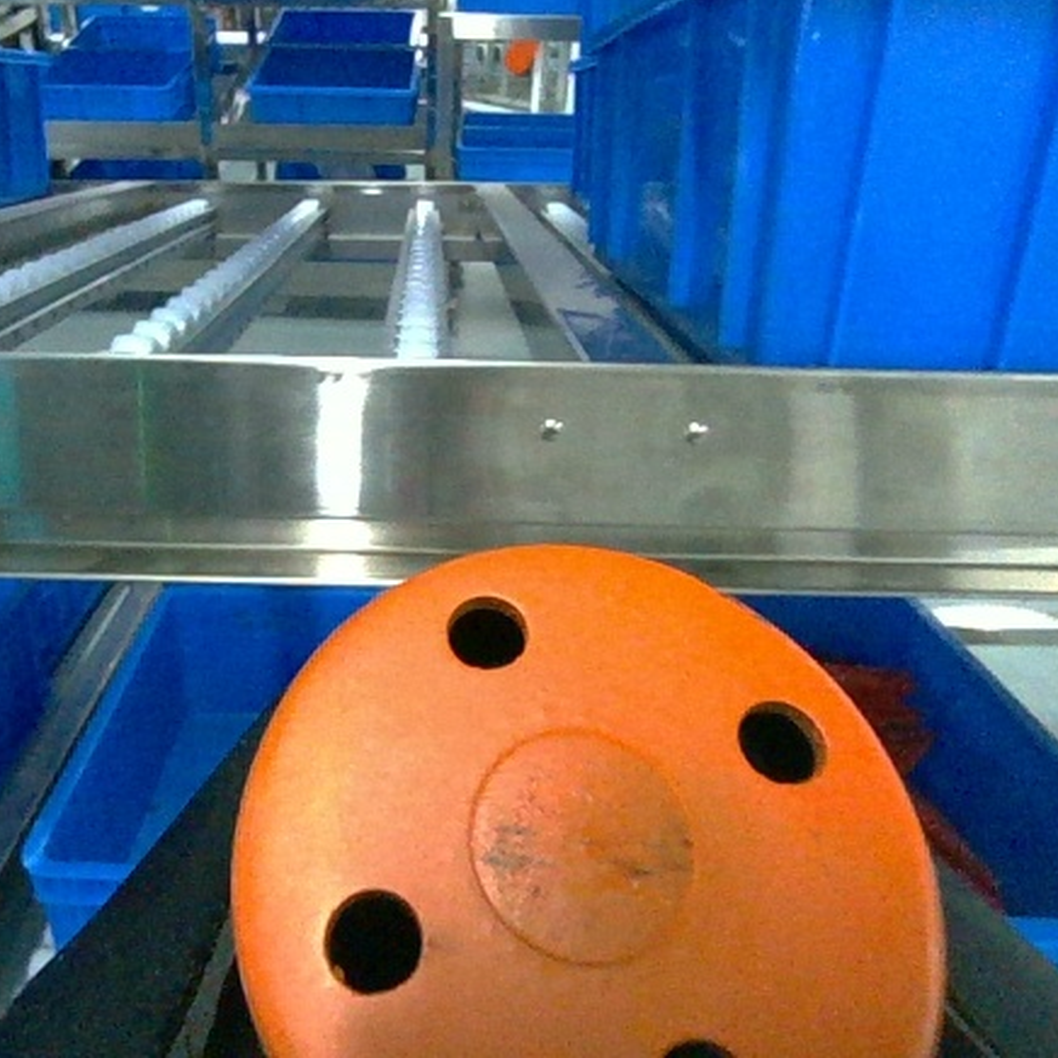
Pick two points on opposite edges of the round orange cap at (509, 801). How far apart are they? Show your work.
Physical span ≈ 4.6 cm
Endpoints: (243, 801), (908, 801)
Span in the image = 908 − 243 = 665 px
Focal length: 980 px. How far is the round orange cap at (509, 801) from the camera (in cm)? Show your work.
Depth = focal length × physical span / span in the image = 980 × 4.6 / 665 = 6.8 cm
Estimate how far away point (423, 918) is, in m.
0.063
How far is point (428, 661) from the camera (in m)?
0.069
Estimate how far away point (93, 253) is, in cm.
84.8
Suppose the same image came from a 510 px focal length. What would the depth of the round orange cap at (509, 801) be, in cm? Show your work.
Depth = focal length × physical span / span in the image = 510 × 4.6 / 665 = 3.5 cm
